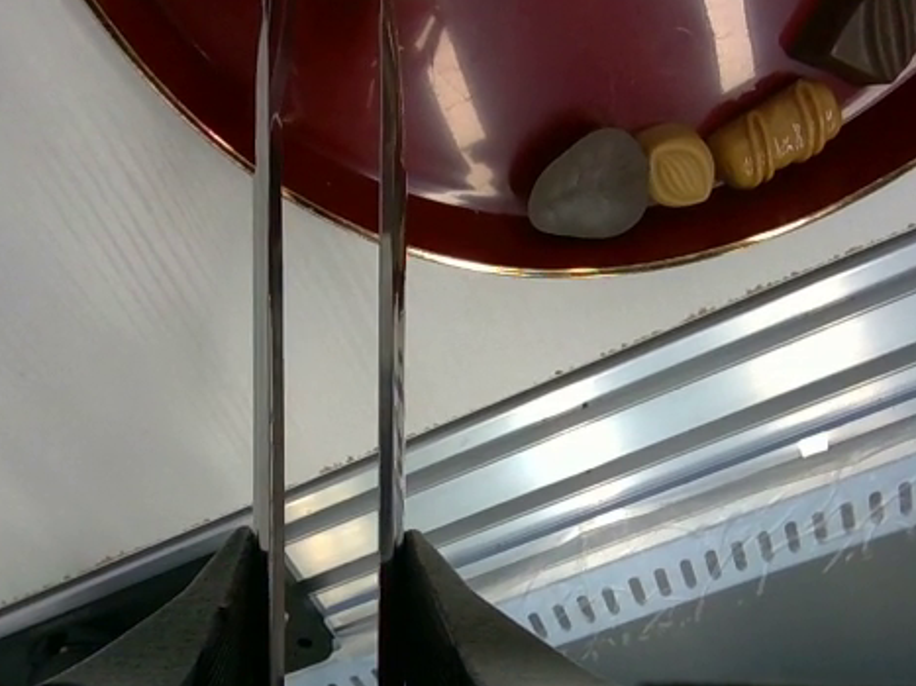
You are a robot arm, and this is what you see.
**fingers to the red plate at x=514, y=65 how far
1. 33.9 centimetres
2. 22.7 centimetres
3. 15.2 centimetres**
3.

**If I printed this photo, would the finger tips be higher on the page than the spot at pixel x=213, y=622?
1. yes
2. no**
1.

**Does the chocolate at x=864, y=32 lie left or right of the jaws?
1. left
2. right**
2.

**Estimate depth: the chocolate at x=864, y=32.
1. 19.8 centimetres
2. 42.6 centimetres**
1.

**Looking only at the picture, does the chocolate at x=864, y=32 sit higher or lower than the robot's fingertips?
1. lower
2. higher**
2.

